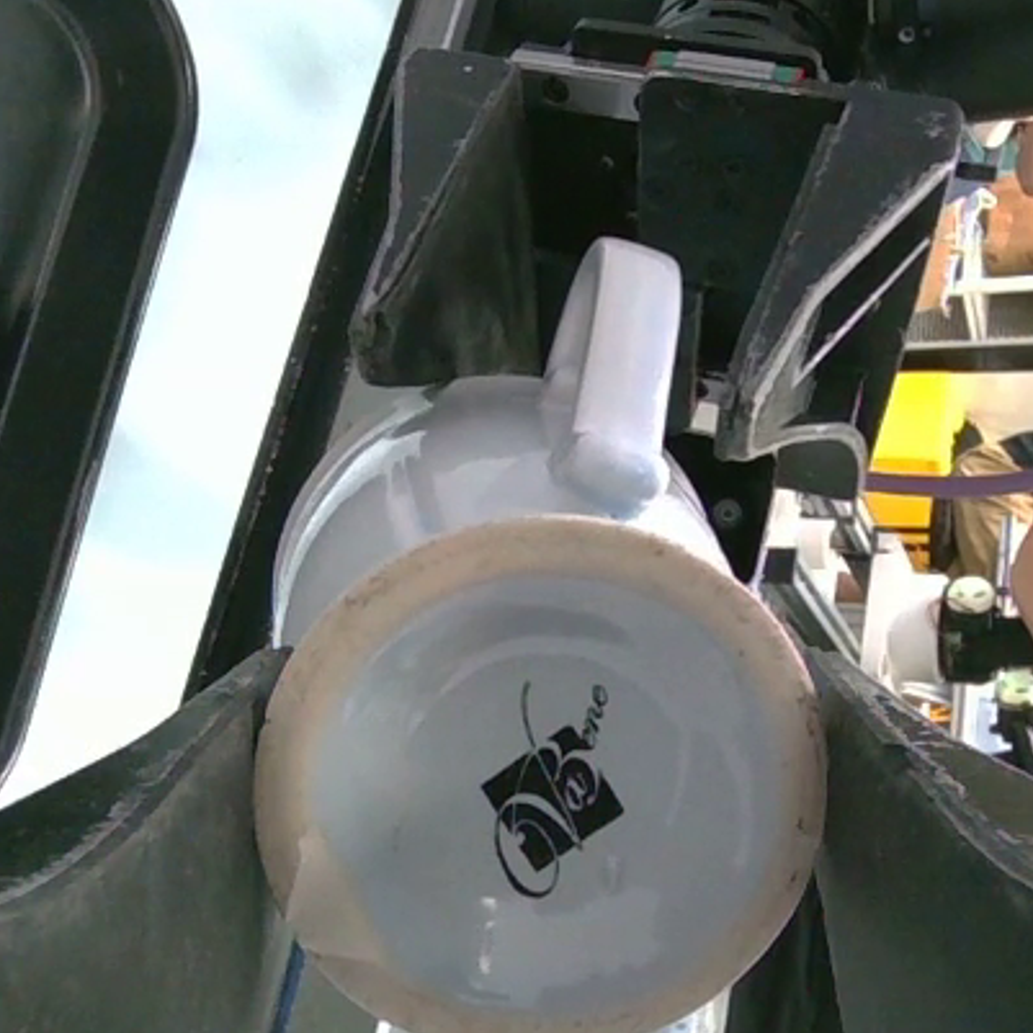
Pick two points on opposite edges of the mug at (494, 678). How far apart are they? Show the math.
Real size ≈ 5.8 cm
Opposite edges: (257, 754), (753, 596)
Apparent size = √((753 − 257)² + (754 − 596)²) = 521 px
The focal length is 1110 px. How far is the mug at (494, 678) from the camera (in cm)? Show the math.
Distance = focal length × real size / apparent size = 1110 × 5.8 / 521 = 12.4 cm
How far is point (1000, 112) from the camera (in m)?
0.270
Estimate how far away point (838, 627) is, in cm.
99.2
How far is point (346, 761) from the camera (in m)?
0.124
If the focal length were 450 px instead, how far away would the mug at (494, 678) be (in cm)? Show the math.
Distance = focal length × real size / apparent size = 450 × 5.8 / 521 = 5.0 cm
